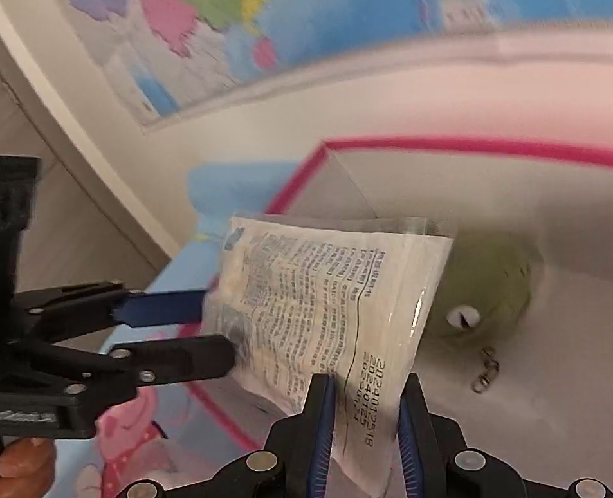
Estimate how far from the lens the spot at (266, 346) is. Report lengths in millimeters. 148 millimeters
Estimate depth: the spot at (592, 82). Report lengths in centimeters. 14.3 centimeters
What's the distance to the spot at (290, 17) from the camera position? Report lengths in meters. 0.252 meters
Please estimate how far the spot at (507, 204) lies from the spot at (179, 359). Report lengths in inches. 7.0 inches
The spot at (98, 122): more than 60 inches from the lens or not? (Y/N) N
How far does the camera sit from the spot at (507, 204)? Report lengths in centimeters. 19.1 centimeters
